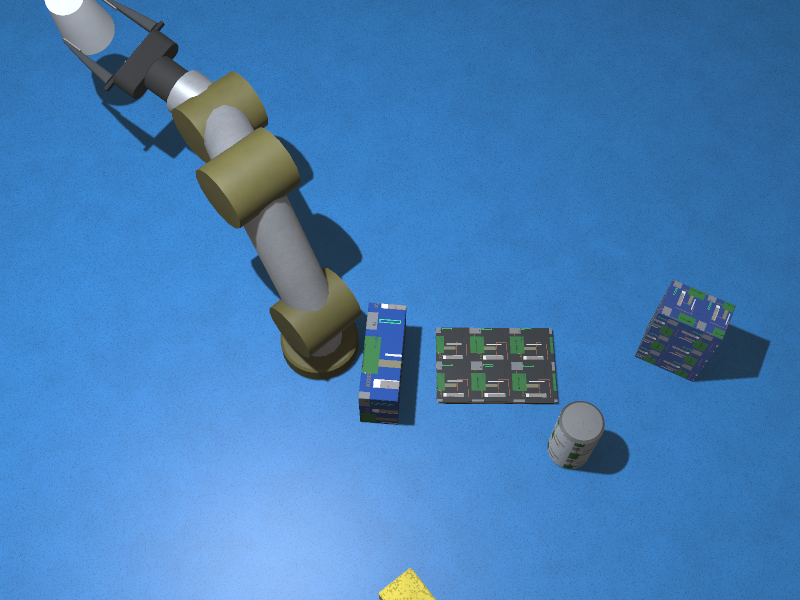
the can @ column 575, row 434 range from camera (meters): 1.34
the box @ column 382, row 364 depth (from camera) (meters): 1.42
the book @ column 495, row 366 distance from viewpoint (meters): 1.51
depth to pixel column 127, row 77 (meters): 1.38
the cup @ column 82, row 24 z-depth (meters): 1.39
